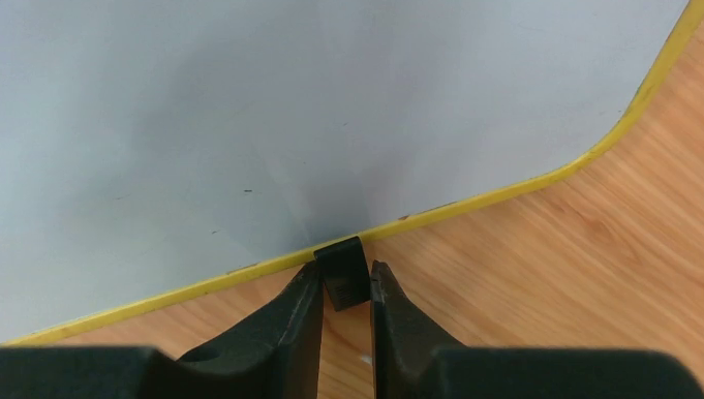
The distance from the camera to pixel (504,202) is 163 mm.
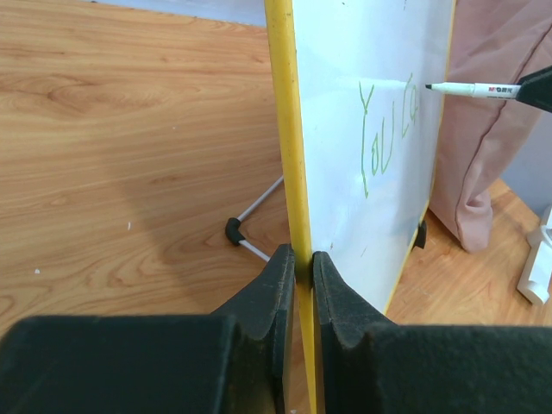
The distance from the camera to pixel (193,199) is 322 mm.
